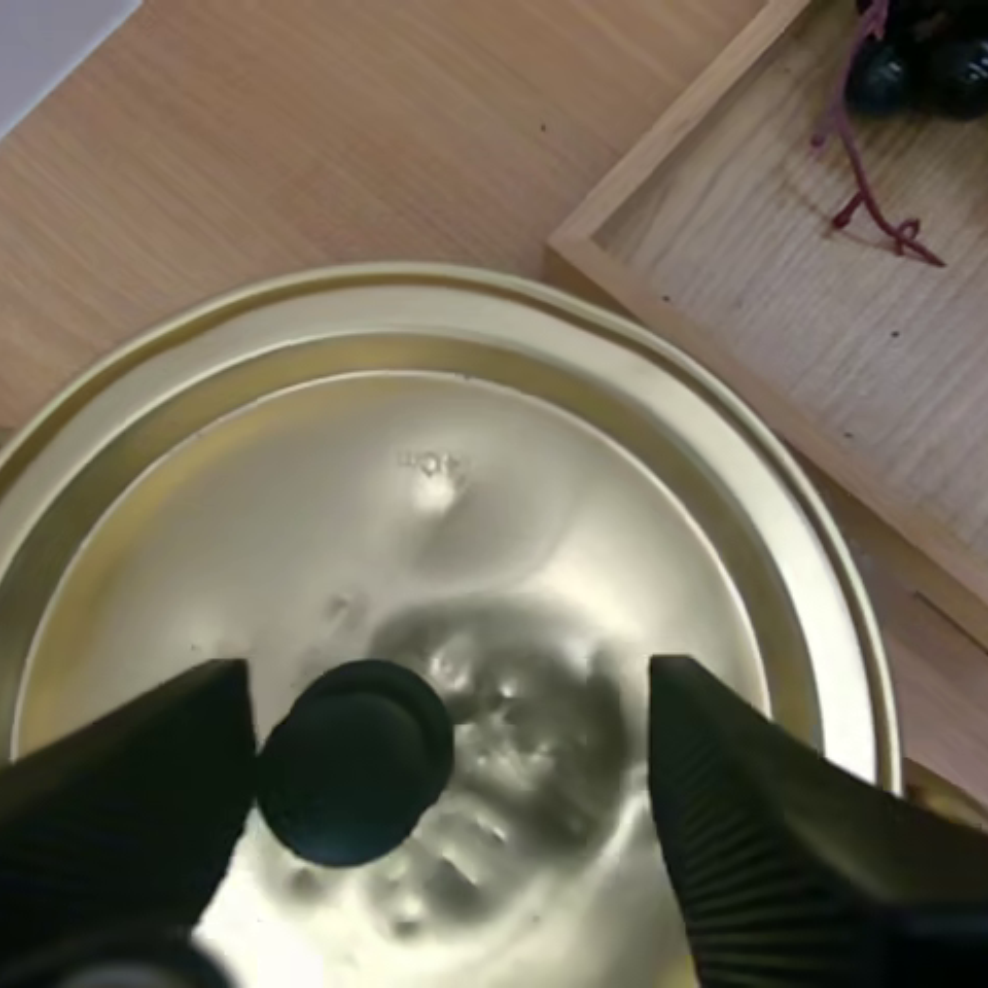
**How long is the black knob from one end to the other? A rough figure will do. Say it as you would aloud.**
thirty-three millimetres

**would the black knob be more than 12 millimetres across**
yes

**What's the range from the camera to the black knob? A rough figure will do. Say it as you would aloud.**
one hundred eight millimetres

